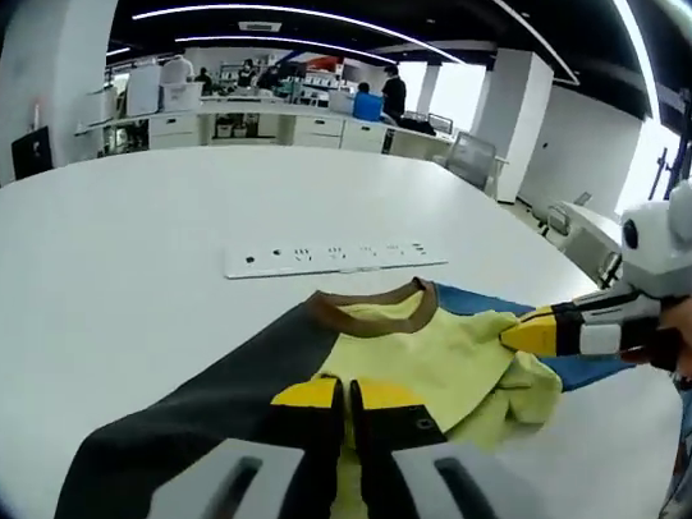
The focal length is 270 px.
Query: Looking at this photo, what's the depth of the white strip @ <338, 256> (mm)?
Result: 328 millimetres.
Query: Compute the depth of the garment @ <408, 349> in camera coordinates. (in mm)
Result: 208 millimetres.
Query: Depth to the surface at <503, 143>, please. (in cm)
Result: 334.8 centimetres.
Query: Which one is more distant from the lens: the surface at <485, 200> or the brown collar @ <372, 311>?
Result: The surface at <485, 200>.
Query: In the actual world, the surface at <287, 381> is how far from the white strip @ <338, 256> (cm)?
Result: 17.9 centimetres.
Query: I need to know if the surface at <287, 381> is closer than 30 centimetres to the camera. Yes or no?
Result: Yes.
